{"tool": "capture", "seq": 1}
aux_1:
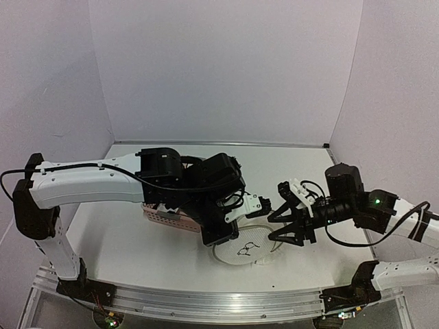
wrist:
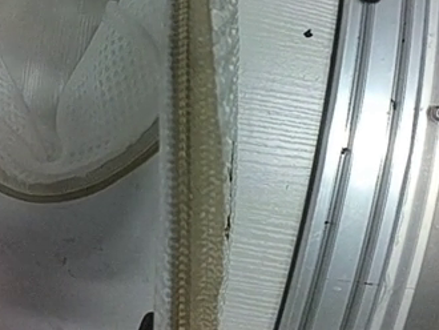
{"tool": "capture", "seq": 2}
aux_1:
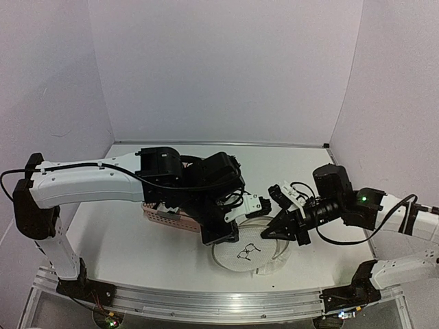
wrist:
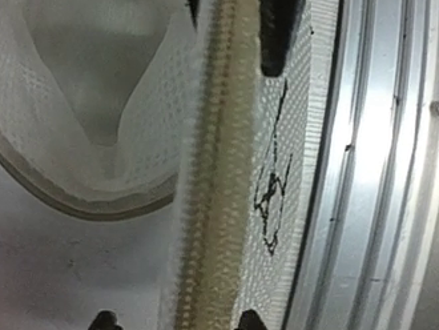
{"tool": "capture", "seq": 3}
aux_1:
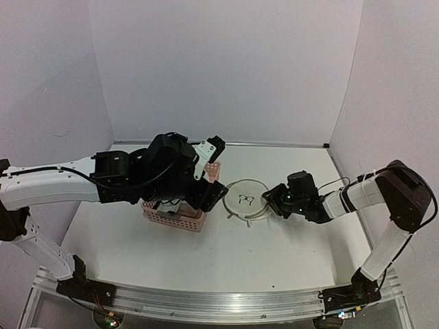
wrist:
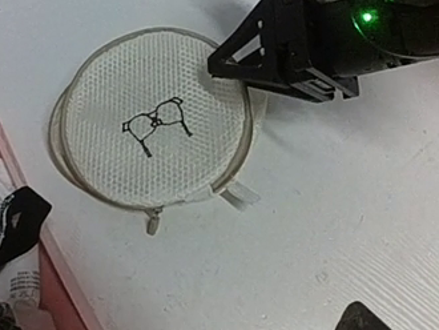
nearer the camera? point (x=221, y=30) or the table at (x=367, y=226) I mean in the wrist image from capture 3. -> table at (x=367, y=226)
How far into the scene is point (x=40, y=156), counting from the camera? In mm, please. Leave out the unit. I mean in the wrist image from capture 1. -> 224
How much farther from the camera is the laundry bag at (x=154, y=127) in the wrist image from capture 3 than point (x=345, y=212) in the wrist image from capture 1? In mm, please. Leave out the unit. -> 87
